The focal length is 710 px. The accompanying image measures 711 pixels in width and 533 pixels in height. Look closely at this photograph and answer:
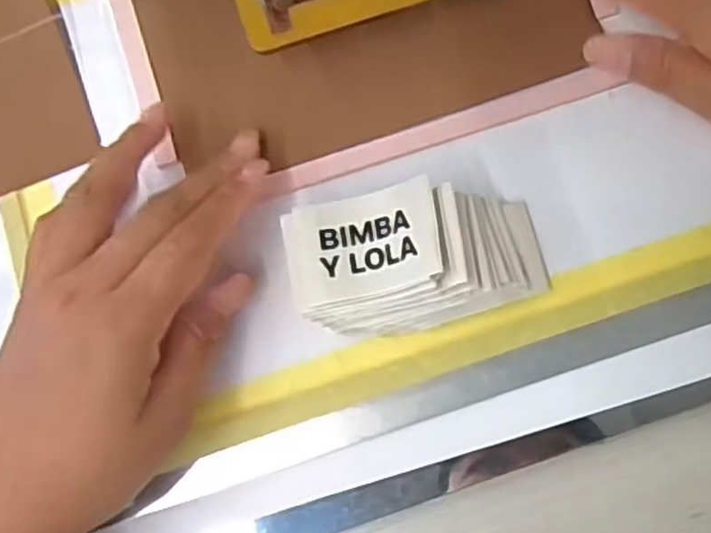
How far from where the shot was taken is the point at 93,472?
273 millimetres

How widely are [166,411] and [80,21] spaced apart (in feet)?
0.613

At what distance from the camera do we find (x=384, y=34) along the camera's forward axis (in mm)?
319

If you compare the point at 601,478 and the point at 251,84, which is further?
the point at 251,84

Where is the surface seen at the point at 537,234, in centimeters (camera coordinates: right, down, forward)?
(7.8, -1.4, 29.4)

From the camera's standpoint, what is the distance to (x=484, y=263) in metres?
0.272

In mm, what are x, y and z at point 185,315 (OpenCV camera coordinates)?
(-63, 19, 290)

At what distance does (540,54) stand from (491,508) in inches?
7.88

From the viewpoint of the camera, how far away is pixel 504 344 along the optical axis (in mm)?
287

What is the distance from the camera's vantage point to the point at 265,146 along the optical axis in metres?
0.319

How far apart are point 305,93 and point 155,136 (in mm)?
64

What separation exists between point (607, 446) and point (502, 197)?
118 mm

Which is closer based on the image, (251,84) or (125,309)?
(125,309)

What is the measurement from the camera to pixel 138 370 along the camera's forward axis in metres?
0.273

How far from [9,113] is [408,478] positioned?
249 millimetres

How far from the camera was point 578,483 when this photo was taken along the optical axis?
29.3cm

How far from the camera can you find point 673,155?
0.288 meters

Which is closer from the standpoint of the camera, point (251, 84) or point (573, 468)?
point (573, 468)

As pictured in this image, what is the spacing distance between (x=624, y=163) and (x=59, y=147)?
26.6 cm

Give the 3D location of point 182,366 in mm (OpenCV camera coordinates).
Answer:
(-64, 39, 288)

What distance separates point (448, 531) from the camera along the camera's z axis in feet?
0.992
